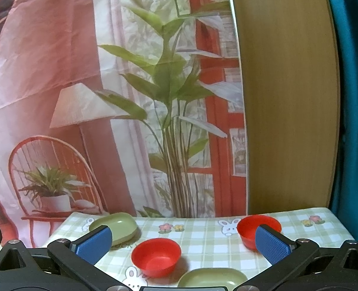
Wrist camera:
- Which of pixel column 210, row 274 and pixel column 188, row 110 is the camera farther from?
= pixel column 188, row 110
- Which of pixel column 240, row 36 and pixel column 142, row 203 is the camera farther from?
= pixel column 142, row 203
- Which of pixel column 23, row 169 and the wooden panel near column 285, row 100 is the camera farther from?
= pixel column 23, row 169
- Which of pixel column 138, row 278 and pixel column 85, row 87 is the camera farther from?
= pixel column 85, row 87
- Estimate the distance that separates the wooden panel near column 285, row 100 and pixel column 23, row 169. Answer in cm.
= 94.6
